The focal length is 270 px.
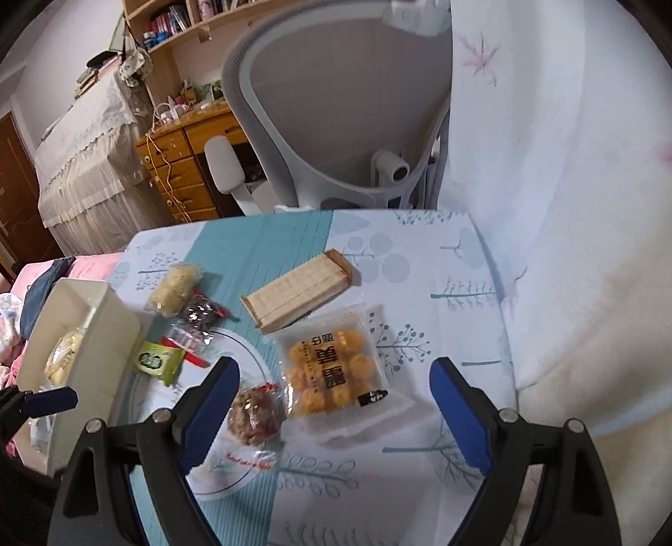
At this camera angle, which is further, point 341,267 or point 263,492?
point 341,267

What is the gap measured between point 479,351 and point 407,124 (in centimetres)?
47.1

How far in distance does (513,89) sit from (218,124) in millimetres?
1068

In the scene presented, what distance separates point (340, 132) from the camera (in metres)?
0.43

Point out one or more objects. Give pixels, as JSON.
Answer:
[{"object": "clear wrapper", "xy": [257, 415]}]

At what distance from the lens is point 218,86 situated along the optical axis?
0.99 m

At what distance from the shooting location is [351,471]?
0.18m

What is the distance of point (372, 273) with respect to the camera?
0.32m

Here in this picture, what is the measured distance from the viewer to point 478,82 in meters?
0.20

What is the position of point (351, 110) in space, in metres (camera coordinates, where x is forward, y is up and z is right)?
(0.396, 0.276, 0.027)

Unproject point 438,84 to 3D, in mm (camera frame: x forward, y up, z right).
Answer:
(417, 384, 207)

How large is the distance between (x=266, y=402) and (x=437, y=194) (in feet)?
1.93

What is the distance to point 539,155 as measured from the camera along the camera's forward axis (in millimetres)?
182

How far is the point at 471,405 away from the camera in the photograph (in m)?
0.07

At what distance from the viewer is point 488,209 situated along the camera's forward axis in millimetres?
320

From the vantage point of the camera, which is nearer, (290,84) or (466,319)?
(466,319)

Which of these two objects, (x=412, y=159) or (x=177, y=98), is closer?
(x=412, y=159)

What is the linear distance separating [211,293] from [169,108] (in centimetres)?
139.0
